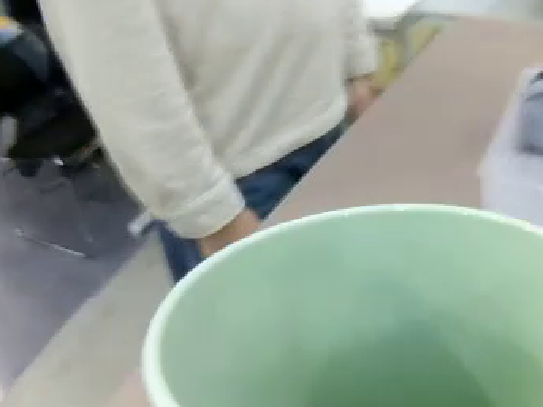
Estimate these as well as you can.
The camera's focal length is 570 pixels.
Prompt: Tell me the distance from the camera to point (464, 106).
Response: Its depth is about 76.1cm.

Prompt: From the camera, how far is point (455, 159)?
Response: The depth is 65.3cm.

Prompt: Estimate the distance from the camera to point (347, 399).
Response: I'd say 12.9cm.

Prompt: From the camera, how far is point (250, 7)?
Response: It's about 62.8cm away.

Prompt: distance from camera to point (203, 24)?
Response: 61.3cm from the camera.

Prompt: From this vantage point, how far off is point (477, 40)?
Response: 98.7cm.

Prompt: please estimate depth for point (456, 103)
Response: It's 77.6cm away.

